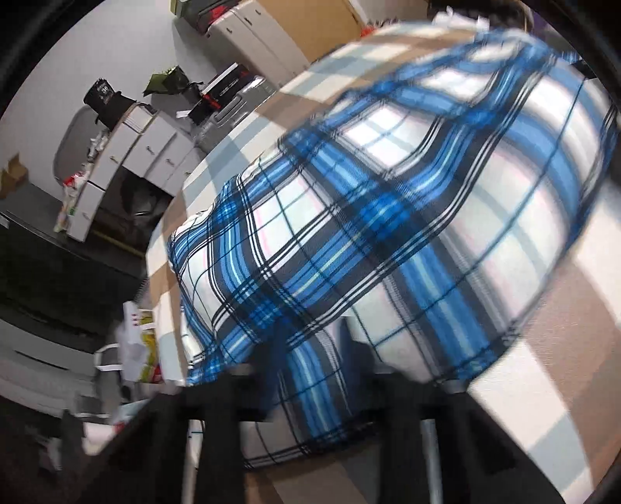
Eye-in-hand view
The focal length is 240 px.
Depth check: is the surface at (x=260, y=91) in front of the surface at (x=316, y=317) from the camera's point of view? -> nope
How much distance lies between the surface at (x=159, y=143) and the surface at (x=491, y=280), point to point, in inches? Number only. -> 55.9
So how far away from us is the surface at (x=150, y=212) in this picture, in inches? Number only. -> 50.6
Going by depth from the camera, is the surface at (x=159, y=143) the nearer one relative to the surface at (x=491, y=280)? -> nope
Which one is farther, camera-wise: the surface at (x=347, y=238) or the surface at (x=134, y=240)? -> surface at (x=134, y=240)
